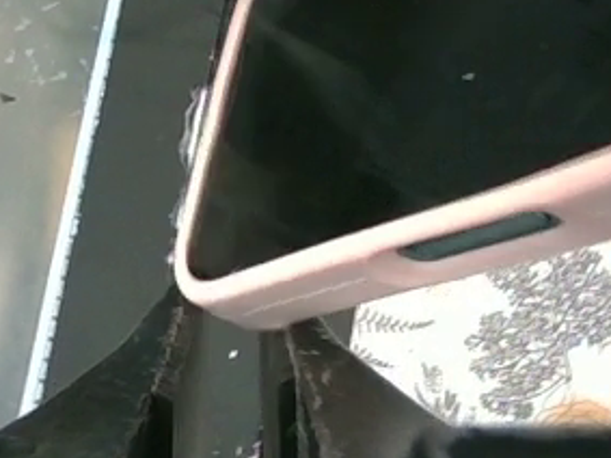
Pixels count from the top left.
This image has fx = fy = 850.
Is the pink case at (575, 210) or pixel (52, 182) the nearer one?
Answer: The closer one is the pink case at (575, 210).
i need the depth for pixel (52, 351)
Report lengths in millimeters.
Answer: Pixel (52, 351) sits about 437 mm away.
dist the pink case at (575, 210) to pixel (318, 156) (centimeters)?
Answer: Around 4.1 cm, point to point.
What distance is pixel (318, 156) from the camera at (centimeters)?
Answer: That's 12.0 cm.
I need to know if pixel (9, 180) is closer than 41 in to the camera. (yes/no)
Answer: yes
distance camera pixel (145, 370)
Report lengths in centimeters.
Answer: Maybe 9.7 cm.
